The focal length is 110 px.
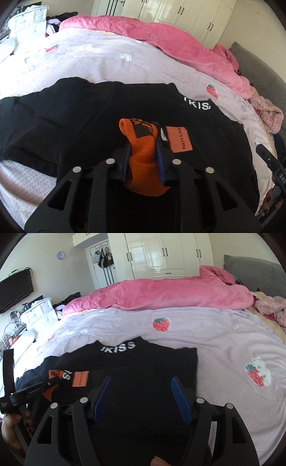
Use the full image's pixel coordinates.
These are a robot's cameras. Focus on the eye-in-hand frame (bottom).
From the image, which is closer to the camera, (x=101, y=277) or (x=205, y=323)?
(x=205, y=323)

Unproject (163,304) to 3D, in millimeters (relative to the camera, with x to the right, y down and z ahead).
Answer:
(87, -189, 411)

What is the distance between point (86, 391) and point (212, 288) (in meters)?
0.571

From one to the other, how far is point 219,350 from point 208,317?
17.6cm

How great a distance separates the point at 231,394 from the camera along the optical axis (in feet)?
0.435

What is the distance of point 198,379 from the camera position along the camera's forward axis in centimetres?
17.6

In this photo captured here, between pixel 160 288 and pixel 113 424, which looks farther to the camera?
pixel 160 288

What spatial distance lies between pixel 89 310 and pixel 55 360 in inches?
19.64

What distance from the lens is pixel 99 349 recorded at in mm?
284

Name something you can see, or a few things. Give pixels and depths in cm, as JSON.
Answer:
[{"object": "lilac strawberry bedspread", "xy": [223, 340], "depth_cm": 23.3}]

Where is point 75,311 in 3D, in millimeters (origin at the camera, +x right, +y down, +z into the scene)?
(-545, -325, 743)

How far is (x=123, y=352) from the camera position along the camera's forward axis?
265 millimetres

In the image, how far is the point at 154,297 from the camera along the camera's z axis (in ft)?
1.353

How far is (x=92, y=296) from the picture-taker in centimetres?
74.9

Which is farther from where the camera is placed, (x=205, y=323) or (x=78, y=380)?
(x=205, y=323)

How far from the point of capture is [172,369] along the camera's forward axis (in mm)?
195

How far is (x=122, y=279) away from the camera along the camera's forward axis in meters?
2.176

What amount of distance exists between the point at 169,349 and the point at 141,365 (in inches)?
2.91
